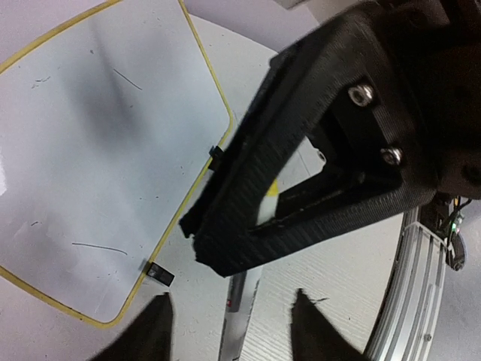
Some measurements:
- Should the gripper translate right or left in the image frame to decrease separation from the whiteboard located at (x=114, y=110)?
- left
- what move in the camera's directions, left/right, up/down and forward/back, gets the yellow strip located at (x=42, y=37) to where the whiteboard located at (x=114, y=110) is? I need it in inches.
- 1.3 in right, then 1.6 in down, then 2.7 in forward
